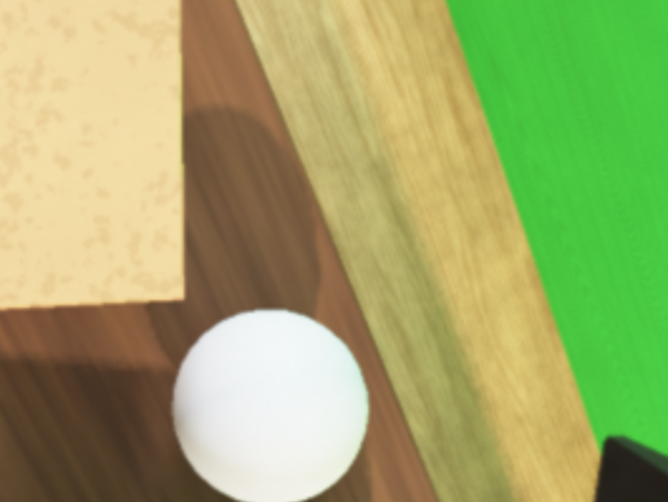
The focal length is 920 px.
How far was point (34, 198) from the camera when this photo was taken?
0.683 ft

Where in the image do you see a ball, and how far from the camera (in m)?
(270, 407), 0.244 m

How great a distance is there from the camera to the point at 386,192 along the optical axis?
99.5 centimetres

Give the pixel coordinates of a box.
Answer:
[69, 114]

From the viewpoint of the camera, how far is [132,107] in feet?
0.70

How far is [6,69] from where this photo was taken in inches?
7.94

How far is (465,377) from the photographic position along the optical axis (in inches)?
41.90

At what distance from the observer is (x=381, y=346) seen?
1.02 m

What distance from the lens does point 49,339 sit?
0.27 m

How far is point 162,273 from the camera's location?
8.73 inches

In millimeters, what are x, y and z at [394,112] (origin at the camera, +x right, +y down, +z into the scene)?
(56, -139, 983)
